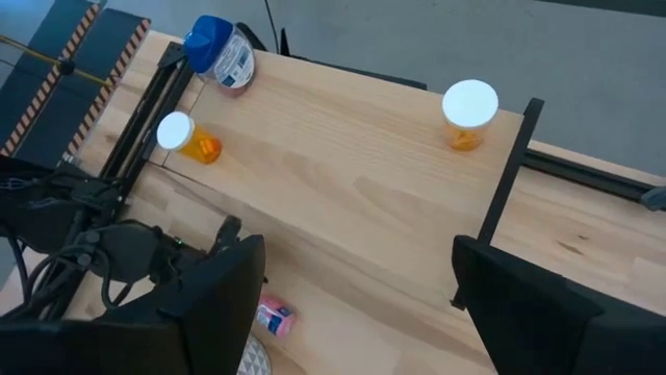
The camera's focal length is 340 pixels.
Suppose the image is rotated 180 degrees. Which of the orange bottle at pixel (183, 139) or the blue-capped bottle at pixel (219, 48) would end up nearer the bottom edge?
Answer:
The blue-capped bottle
For the blue-capped bottle at pixel (219, 48) to come late in a sideways sweep across the picture, which side should the sweep start on, right or left?
Answer:
Right
Which thirds line could the blue-capped bottle at pixel (219, 48) reach without crossing the centre of the frame: right or left?
Answer:
Left
Which side should I shove the white cap at pixel (470, 102) from, left or right, so it slides out of the frame across the more distant side edge?
Answer:
Right
In standard image coordinates, where y grows downward, which of the orange bottle at pixel (183, 139) or the pink bottle at pixel (276, 317) has the larger y value?
Answer:
The pink bottle
If the image were wrongly displayed as its mirror image, which way would one look from the pink bottle at pixel (276, 317) to find the white cap at pixel (470, 102), left or right?
Answer:
Left
